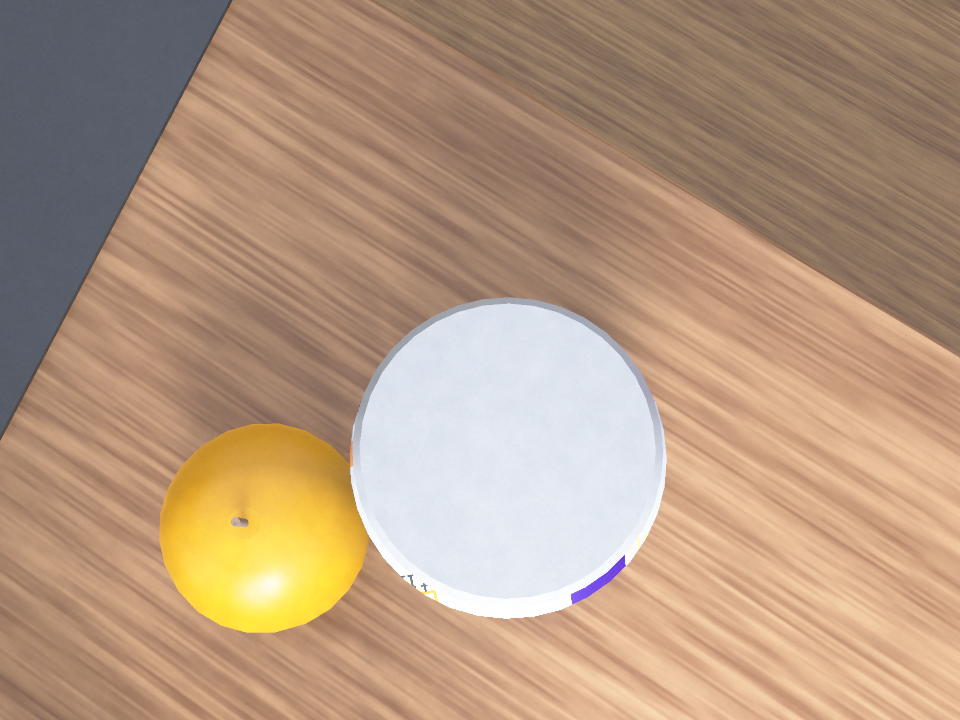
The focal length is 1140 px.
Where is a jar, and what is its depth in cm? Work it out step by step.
Position in the image: (508, 458)
Endpoints: (365, 526), (649, 390)
Size in pixels = sqrt((649 - 365)**2 + (526 - 390)**2) = 315 px
Actual size ~ 7.3 cm
Depth = focal length * actual size / size in pixels = 1140 * 7.3 / 315 = 26.4 cm
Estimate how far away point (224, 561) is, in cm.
31.4
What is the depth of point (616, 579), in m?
0.364
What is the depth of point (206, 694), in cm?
36.2
